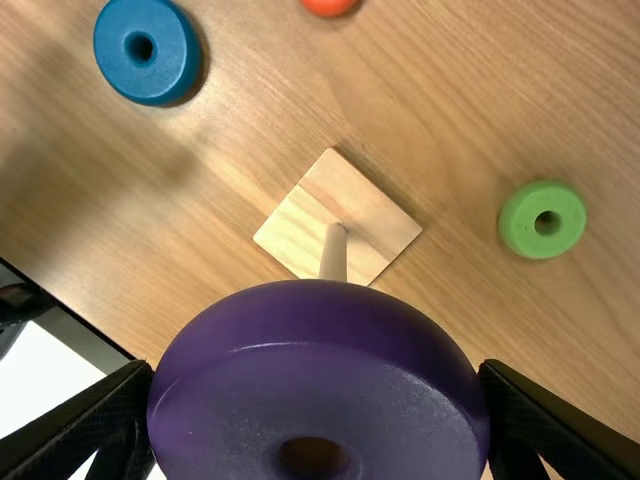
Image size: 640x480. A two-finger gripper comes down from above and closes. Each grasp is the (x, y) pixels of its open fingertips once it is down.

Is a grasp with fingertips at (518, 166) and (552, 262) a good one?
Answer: Yes

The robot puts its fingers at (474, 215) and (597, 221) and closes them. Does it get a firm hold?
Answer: Yes

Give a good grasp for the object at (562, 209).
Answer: [[504, 262], [567, 169]]

